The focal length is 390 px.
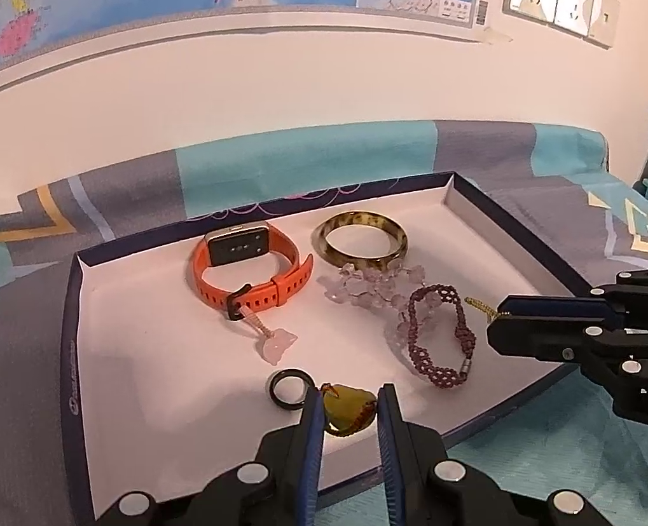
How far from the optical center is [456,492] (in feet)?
0.218

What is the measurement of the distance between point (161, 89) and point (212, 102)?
4.5cm

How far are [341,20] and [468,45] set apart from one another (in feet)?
0.491

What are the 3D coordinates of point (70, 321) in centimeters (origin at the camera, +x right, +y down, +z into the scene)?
(-13.9, 2.8, 18.0)

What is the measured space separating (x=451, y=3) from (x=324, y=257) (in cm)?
28.8

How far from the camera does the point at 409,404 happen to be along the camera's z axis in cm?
17.9

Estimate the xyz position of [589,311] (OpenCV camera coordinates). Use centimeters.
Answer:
(11.5, 1.9, 14.1)

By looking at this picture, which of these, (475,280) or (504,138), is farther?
(504,138)

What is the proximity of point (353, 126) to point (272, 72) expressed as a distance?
0.309 ft

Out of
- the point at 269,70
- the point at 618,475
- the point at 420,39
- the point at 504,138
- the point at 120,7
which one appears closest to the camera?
the point at 618,475

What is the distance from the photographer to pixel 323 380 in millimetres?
189

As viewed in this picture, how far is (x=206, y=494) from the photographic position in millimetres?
69

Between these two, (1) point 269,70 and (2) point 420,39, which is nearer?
(1) point 269,70

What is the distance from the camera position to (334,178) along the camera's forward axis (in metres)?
0.357

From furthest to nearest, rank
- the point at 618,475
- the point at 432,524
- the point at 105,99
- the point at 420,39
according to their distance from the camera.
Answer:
1. the point at 420,39
2. the point at 105,99
3. the point at 618,475
4. the point at 432,524

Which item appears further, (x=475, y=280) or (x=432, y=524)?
(x=475, y=280)

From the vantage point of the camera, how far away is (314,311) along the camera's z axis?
224mm

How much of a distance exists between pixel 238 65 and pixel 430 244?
0.686 ft

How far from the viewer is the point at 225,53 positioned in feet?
0.898

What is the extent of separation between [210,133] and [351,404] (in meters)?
0.268

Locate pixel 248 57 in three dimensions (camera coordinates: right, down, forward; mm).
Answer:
(-62, -168, 284)

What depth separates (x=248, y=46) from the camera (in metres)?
0.277

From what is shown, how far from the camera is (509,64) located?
1.243ft
